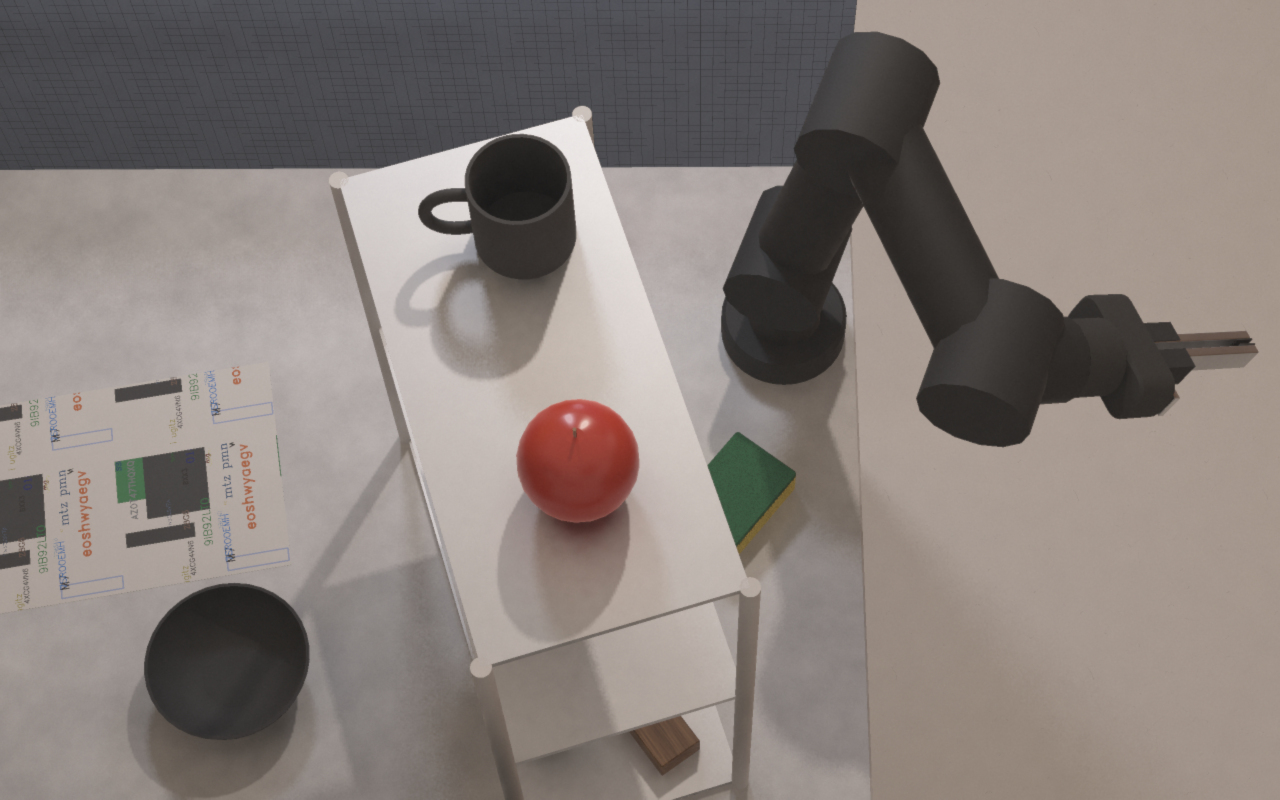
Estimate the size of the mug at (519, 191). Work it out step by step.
Physical size ≈ 9.7 cm
Opposite edges: (478, 254), (551, 143)
Apparent size = sqrt((551 - 478)^2 + (254 - 143)^2) = 133 px
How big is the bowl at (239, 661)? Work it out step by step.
Physical size ≈ 14.1 cm
Opposite edges: (144, 661), (308, 661)
Apparent size = 308 - 144 = 164 px
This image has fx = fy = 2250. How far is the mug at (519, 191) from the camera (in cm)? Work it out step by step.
Distance = focal length * physical size / apparent size = 2250 * 9.7 / 133 = 164.1 cm
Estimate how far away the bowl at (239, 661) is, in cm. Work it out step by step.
Distance = focal length * physical size / apparent size = 2250 * 14.1 / 164 = 193.4 cm
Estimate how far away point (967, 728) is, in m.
2.912
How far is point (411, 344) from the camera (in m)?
1.625
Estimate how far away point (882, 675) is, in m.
2.947
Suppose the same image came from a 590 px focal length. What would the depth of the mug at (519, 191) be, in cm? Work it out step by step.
Distance = focal length * physical size / apparent size = 590 * 9.7 / 133 = 43.0 cm
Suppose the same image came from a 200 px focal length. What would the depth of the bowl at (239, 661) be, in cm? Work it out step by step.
Distance = focal length * physical size / apparent size = 200 * 14.1 / 164 = 17.2 cm
